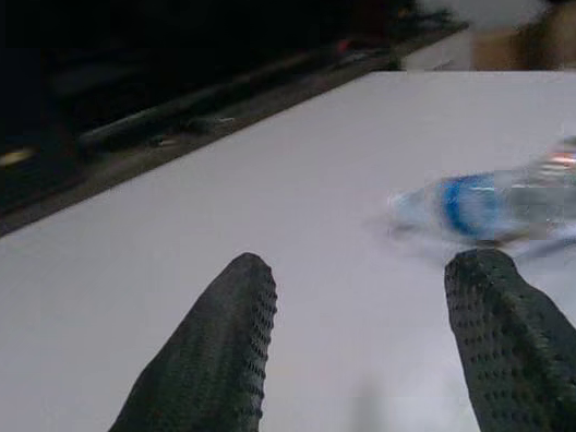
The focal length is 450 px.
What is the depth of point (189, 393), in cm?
6.0
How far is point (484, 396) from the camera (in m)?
0.082
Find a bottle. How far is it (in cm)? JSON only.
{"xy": [567, 188], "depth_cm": 37.6}
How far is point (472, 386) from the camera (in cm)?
8.8
